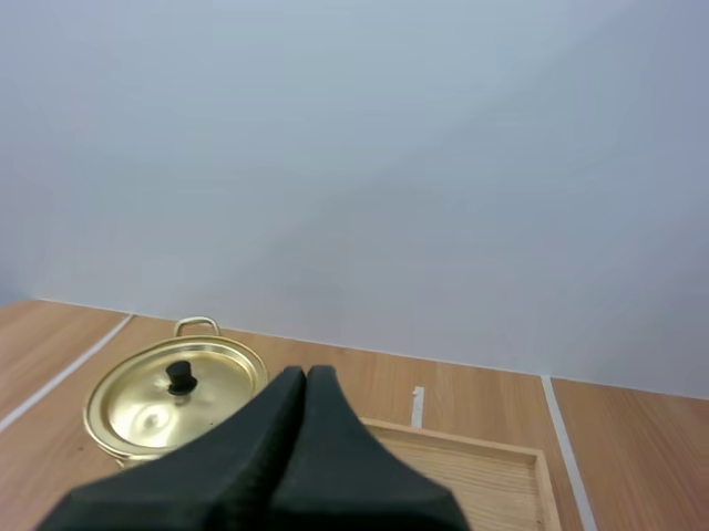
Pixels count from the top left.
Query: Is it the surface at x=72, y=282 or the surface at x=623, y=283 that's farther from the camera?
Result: surface at x=72, y=282
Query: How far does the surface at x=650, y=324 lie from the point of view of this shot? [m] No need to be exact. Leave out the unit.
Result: 0.51
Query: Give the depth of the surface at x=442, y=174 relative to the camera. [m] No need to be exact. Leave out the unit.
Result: 0.48
